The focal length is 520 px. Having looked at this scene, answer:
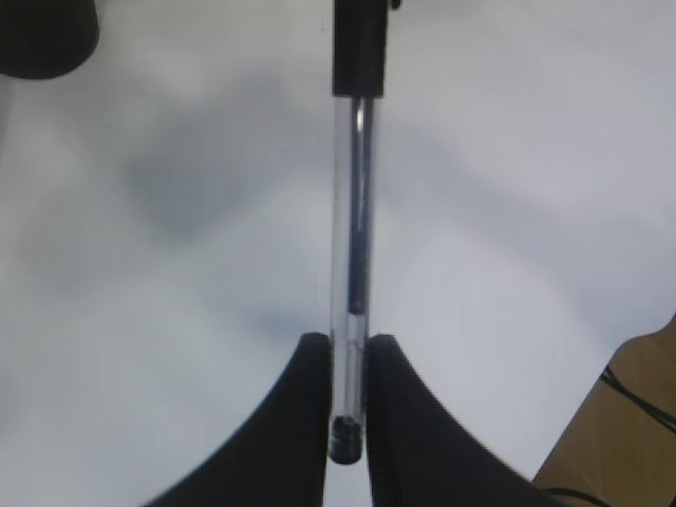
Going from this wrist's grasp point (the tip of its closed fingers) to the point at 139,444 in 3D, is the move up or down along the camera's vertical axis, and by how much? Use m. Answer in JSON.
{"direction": "down", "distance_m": 0.082}

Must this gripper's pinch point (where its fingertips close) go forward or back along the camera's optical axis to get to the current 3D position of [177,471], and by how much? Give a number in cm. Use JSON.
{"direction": "forward", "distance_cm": 16.8}

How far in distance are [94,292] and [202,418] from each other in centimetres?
9.6

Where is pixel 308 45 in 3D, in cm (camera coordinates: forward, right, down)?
(40.3, -2.3, -14.7)

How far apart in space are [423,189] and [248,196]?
13.4 centimetres

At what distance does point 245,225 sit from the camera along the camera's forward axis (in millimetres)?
343

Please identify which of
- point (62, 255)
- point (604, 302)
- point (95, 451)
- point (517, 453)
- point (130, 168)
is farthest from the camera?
point (604, 302)

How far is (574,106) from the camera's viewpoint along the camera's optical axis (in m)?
0.477

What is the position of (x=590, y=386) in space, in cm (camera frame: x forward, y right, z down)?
(39.5, 19.0, 11.3)

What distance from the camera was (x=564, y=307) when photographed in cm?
40.6

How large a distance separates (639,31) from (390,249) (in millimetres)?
391

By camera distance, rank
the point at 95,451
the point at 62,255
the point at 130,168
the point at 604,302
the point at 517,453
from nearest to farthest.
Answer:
1. the point at 95,451
2. the point at 62,255
3. the point at 130,168
4. the point at 517,453
5. the point at 604,302

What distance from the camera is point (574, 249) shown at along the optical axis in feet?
1.400

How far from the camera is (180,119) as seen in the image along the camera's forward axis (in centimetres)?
35.1

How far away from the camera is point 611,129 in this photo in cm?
48.3

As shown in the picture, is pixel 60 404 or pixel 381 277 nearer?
pixel 60 404

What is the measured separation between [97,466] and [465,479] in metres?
0.270

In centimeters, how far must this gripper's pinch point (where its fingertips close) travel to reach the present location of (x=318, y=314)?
22.2

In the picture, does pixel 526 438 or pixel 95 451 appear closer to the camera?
pixel 95 451

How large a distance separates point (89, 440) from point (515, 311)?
0.961ft

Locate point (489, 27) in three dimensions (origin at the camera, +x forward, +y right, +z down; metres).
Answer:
(0.471, 0.136, -0.188)

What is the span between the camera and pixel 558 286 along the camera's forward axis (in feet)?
1.345

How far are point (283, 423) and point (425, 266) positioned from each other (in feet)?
0.996

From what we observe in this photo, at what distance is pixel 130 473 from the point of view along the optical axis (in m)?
0.281

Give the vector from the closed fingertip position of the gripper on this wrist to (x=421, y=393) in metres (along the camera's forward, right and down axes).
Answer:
(-0.030, 0.012, -0.004)

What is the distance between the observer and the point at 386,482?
0.085 meters

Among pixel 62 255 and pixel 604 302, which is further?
pixel 604 302
